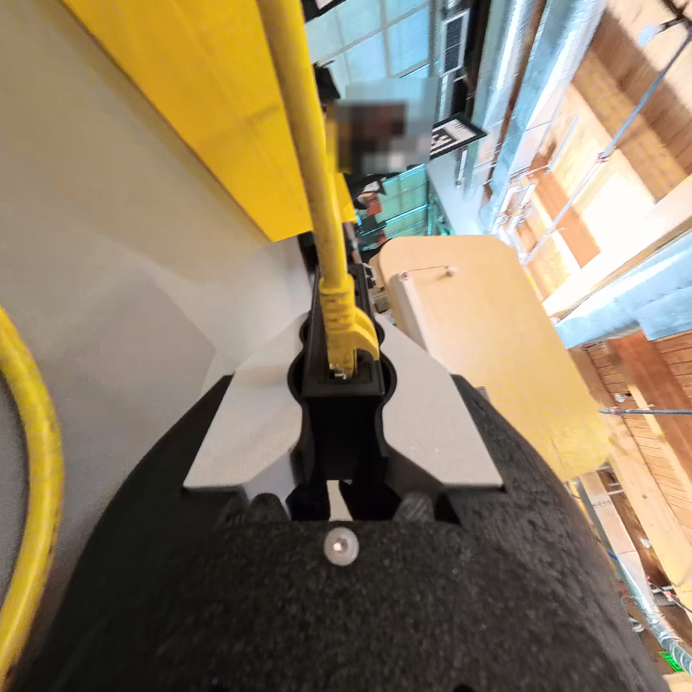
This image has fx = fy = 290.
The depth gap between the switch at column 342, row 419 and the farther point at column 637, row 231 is 91.2 inches.
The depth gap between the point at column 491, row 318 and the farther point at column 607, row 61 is 93.4 inches.
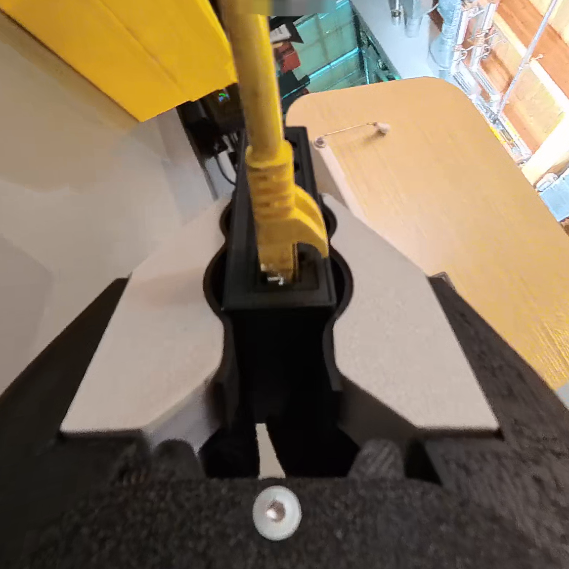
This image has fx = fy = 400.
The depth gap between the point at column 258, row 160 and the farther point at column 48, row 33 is 6.5 inches.
